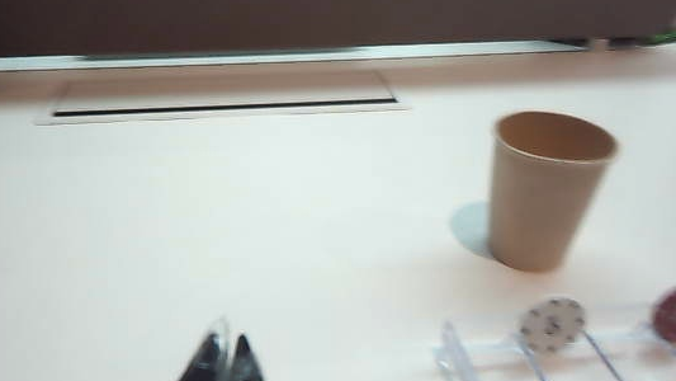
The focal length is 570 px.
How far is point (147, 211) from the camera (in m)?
0.443
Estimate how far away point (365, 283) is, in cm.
37.4
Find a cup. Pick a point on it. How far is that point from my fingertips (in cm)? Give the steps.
Where the fingertips would meet: at (224, 358), depth ≈ 9.5 cm
Cup: at (544, 175), depth ≈ 35.0 cm
Ahead = object depth − fingertip depth = 35.0 − 9.5 = 25.5 cm
Right of the fingertips ≈ 16.9 cm
Down from the fingertips ≈ -0.8 cm
Straight-line distance = √(ahead² + right² + down²) = √(25.5² + 16.9² + (-0.8)²) = 30.6 cm
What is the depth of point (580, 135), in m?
0.392
